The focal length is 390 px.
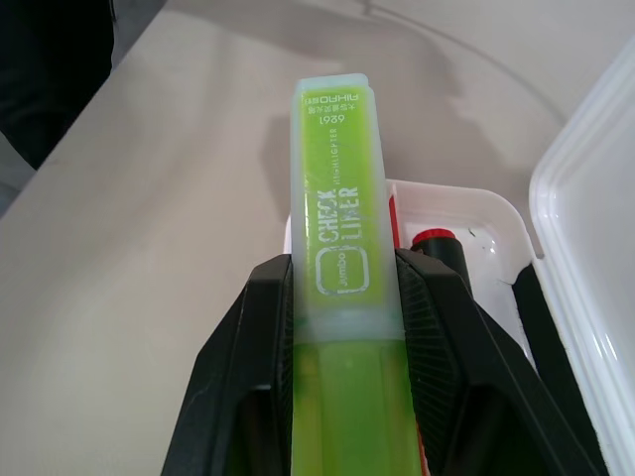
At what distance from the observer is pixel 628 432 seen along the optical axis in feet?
0.38

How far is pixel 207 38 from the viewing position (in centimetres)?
22.8

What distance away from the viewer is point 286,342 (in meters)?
0.07

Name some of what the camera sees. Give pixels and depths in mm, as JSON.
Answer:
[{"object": "lime-green highlighter", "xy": [337, 228], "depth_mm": 95}]

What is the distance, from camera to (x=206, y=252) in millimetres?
152

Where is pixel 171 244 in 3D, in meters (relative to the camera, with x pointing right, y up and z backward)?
(-0.055, -0.003, -0.151)

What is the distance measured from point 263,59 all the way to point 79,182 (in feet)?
0.40

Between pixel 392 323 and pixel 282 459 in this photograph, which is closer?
pixel 282 459

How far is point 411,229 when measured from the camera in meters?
0.16

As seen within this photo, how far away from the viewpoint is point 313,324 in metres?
0.09

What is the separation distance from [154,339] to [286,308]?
0.08 metres

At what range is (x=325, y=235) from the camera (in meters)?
0.10

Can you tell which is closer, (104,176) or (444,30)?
(104,176)

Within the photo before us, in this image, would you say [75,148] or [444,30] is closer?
[75,148]

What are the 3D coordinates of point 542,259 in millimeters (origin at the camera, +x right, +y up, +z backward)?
(93, -9, -155)

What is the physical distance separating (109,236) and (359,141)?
0.10 meters

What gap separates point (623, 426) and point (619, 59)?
0.374 ft

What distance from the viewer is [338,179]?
0.333 ft
